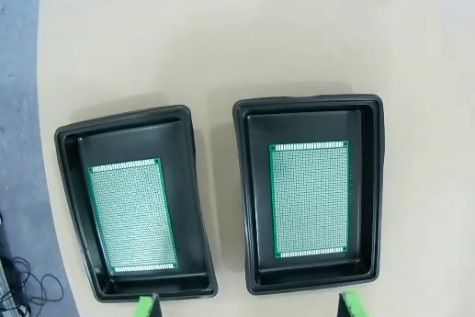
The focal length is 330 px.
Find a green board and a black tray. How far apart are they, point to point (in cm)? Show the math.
Green board: pixel (310, 172), depth ~ 32.6 cm
Black tray: pixel (279, 120), depth ~ 31.1 cm
Difference in the image plane ~ 5.8 cm
Depth difference = 32.6 - 31.1 = 1.5 cm
Total distance = sqrt(difference in the image plane**2 + depth difference**2) = sqrt(5.8**2 + 1.5**2) = 6.0 cm
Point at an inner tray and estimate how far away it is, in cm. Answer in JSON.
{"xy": [144, 148], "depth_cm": 31.1}
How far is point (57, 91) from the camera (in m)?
0.293
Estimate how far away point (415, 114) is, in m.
0.314
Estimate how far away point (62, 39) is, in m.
0.278
